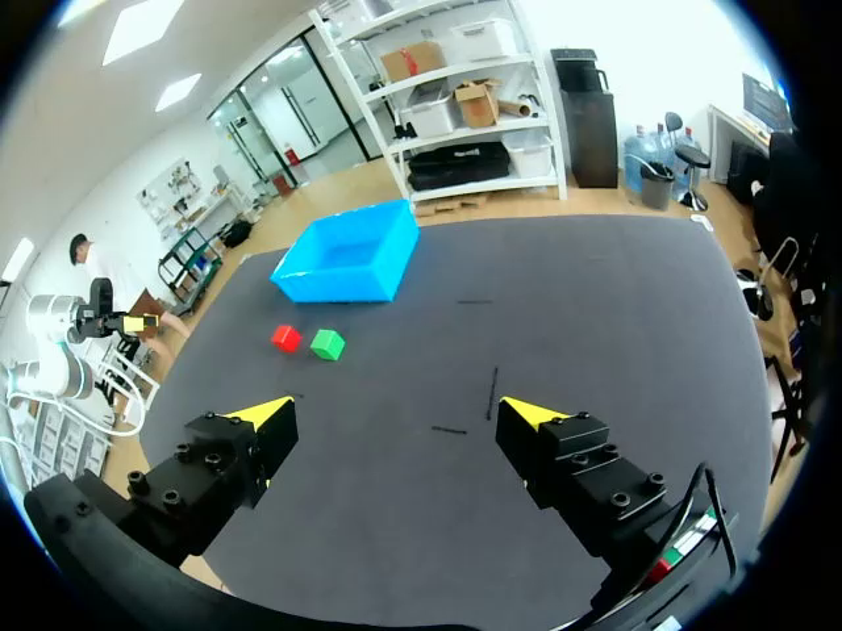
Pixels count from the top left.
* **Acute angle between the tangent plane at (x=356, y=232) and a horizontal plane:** 84 degrees
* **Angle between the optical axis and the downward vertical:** 44 degrees
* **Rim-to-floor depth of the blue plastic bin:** 7.2 cm
